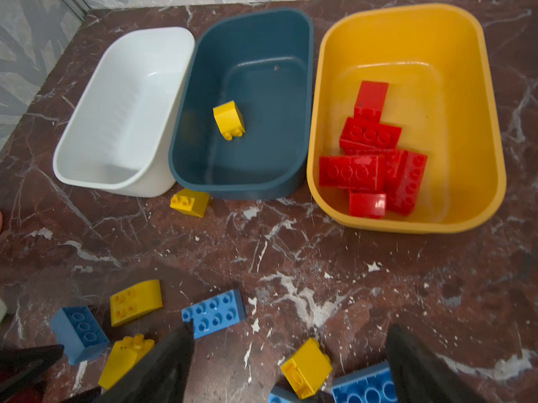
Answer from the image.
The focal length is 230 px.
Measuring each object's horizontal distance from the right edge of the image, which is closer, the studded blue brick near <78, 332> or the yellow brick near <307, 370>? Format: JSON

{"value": "the yellow brick"}

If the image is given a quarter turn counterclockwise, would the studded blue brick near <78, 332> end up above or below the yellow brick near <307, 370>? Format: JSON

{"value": "below"}

